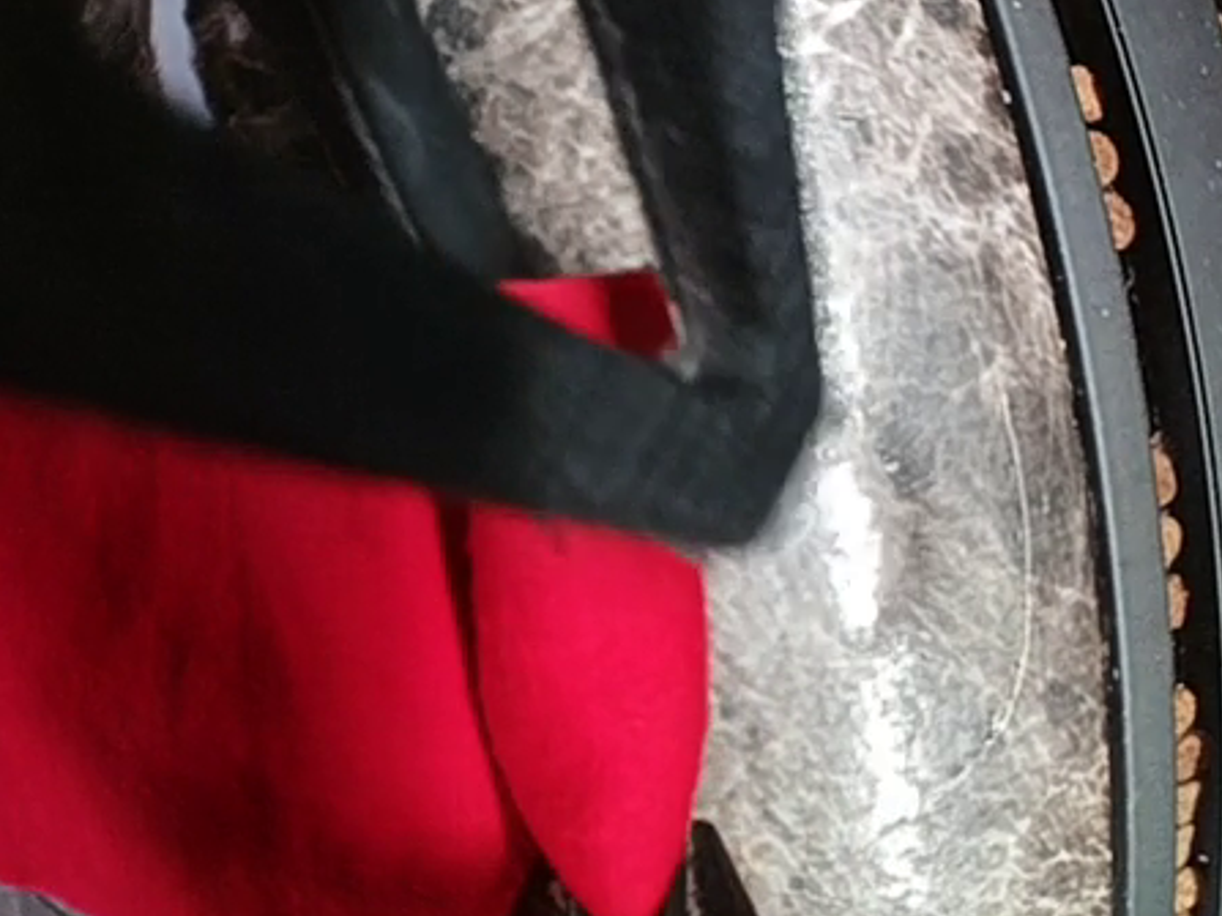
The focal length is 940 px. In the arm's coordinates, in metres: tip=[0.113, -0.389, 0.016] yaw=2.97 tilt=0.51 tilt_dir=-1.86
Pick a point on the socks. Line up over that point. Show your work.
Socks: at (168, 635)
Spot straight below the gripper: (629, 853)
Offset right in the image ≈ -0.050 m
Offset up in the image ≈ 0.023 m
Image right, in the arm's axes = (cos(yaw), sin(yaw)) = (cos(2.97), sin(2.97)) = (-0.985, 0.171)
Image up, in the arm's axes = (-sin(yaw), cos(yaw)) = (-0.171, -0.985)
Move = offset right * image right + offset up * image up = -0.050 * (-0.985, 0.171) + 0.023 * (-0.171, -0.985) = (0.045, -0.031) m
Goal = tip + move = (0.113, -0.389) + (0.045, -0.031) = (0.158, -0.420) m
Distance to move = sqrt(0.045^2 + (-0.031)^2) = 0.055 m
Lined up before the move (within 0.02 m)? 0.055 >= 0.02, so no
